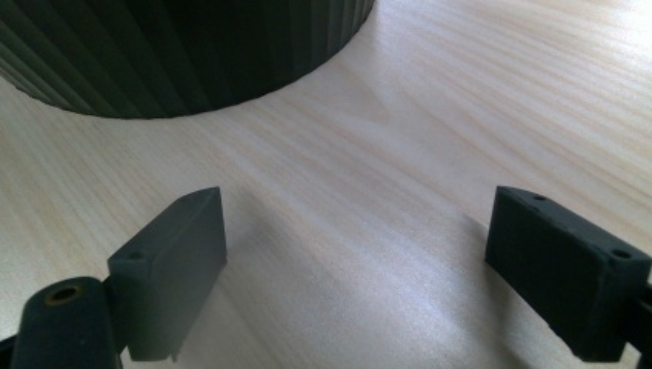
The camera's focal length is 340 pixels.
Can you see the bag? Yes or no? no
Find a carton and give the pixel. No carton in view, so I can't say.
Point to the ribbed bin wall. column 191, row 53
